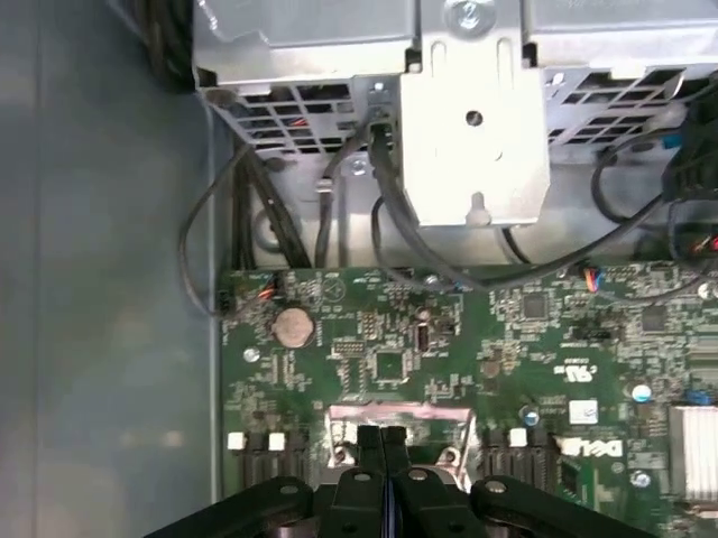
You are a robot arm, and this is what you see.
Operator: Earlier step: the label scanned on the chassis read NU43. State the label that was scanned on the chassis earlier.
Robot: The label scanned on the chassis was NU43.
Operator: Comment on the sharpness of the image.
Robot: Slightly soft, but mostly legible.
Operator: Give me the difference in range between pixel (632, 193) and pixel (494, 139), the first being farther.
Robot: 9.0 centimeters
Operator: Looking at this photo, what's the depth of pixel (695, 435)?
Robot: 20.9 centimeters
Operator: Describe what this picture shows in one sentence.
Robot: A black gripper reaches over a green Dell circuit board with cables and silver metal cages above it, beside a plain grey surface.
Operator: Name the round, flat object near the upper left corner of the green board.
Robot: It is a coin cell battery.
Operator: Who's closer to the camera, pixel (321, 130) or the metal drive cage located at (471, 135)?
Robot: The metal drive cage located at (471, 135)
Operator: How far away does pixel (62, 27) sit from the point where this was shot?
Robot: 12.3 centimeters
